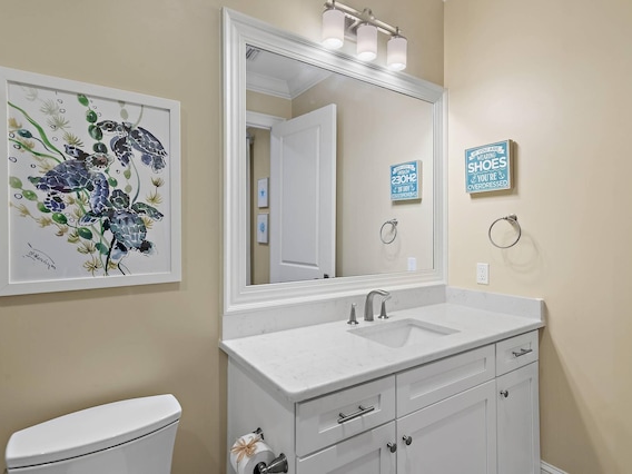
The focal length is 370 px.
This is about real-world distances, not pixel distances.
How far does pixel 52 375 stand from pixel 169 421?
411 mm

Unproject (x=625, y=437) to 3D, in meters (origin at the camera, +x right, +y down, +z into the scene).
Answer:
(1.30, 0.84, 1.54)

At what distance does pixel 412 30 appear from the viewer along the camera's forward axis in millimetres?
2107

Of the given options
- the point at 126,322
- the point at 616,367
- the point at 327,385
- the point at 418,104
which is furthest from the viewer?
the point at 418,104

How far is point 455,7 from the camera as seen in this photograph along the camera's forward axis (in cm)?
220

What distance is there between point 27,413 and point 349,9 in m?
2.04

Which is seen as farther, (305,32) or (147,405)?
(305,32)

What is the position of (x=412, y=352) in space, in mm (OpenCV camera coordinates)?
(350, 419, 1335)

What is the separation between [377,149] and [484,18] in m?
0.94

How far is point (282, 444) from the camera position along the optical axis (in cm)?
110

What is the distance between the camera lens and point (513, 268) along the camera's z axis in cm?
192

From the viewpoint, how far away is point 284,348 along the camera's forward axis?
139 cm

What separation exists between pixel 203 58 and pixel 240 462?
1440 mm

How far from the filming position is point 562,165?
1.72m

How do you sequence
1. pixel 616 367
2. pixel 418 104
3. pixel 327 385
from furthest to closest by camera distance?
pixel 418 104 → pixel 616 367 → pixel 327 385

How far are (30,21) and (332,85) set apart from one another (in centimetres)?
120

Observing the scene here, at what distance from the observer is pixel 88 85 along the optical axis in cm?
123

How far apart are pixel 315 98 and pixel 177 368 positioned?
1.35 meters

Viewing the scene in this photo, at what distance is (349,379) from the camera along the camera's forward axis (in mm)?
1128

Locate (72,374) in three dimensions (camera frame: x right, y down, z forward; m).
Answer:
(-0.80, 0.45, 1.22)

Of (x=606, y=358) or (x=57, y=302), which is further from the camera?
(x=606, y=358)

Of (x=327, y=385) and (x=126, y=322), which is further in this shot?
(x=126, y=322)

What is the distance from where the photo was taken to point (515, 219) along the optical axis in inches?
74.8
